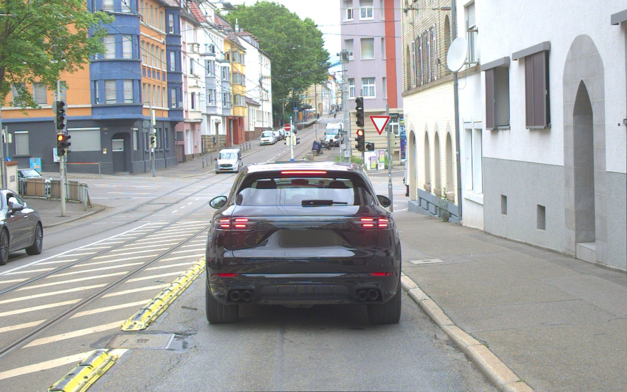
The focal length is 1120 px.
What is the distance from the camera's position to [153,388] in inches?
326

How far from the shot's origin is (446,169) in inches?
1353

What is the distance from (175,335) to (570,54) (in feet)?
29.0

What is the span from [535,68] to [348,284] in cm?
1055

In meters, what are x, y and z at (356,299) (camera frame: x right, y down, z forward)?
(0.42, 0.99, 10.39)

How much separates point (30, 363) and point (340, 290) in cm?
284

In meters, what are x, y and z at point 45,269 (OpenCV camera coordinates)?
(-4.82, 1.40, 20.28)

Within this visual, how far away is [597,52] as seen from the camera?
15.6m

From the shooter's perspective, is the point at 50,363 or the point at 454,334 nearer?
the point at 50,363

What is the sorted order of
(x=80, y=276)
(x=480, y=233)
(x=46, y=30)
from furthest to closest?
(x=46, y=30) → (x=480, y=233) → (x=80, y=276)

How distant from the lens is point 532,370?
8579 mm

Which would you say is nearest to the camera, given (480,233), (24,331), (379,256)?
(379,256)

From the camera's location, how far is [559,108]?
1943 centimetres

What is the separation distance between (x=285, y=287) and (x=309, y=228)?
59cm

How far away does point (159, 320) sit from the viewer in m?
11.9

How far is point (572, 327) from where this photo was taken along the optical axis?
35.0ft

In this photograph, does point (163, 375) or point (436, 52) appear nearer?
point (163, 375)

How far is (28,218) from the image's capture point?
21.9 meters

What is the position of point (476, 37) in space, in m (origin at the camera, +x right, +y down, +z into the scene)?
(4.06, -3.77, 27.50)

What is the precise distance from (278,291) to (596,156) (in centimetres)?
775

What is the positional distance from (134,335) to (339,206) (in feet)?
7.93

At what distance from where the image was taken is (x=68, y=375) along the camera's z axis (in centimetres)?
891

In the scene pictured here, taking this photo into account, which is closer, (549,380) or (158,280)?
(549,380)
